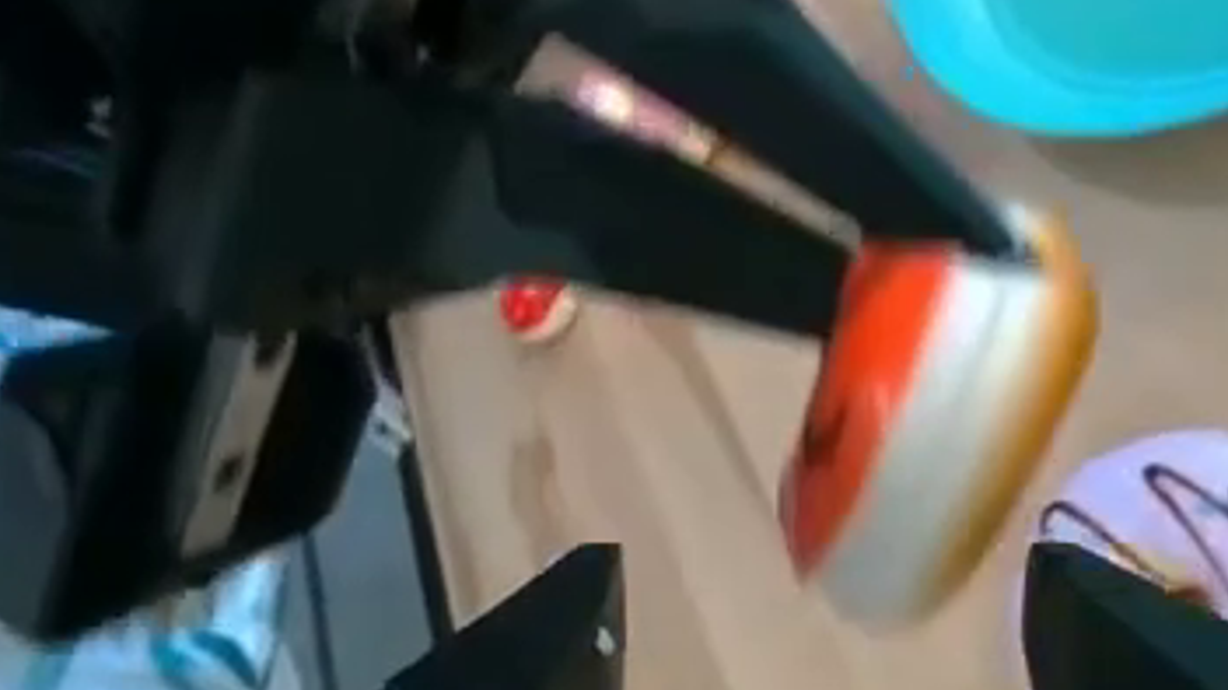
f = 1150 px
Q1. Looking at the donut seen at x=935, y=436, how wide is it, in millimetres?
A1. 23mm

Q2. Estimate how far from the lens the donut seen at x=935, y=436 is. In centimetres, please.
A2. 10.5cm

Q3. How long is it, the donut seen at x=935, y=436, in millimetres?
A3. 38mm

